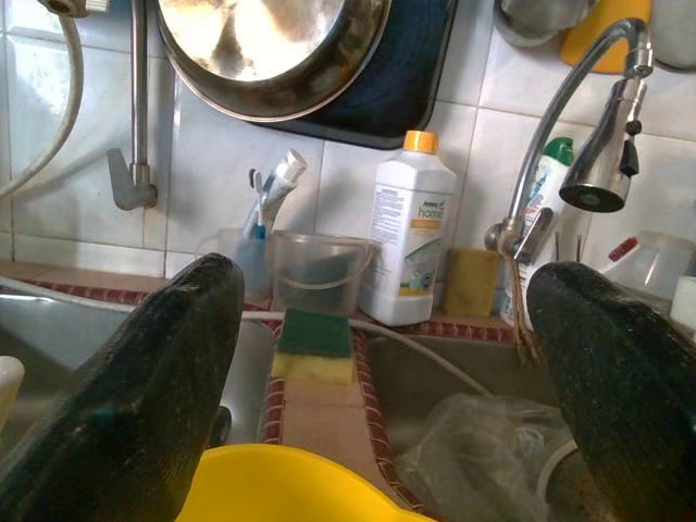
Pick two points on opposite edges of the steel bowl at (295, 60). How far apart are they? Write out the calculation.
True span ~ 22.8 cm
Endpoints: (171, 60), (367, 60)
Span in pixels = 367 - 171 = 196 px
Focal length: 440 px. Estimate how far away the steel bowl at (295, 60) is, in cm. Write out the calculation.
Distance from the camera = focal length * true span / span in pixels = 440 * 22.8 / 196 = 51.2 cm
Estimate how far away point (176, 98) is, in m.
0.543
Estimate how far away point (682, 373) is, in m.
0.061
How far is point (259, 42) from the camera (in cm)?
46.3
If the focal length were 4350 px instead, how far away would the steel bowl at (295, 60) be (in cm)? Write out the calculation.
Distance from the camera = focal length * true span / span in pixels = 4350 * 22.8 / 196 = 506.0 cm
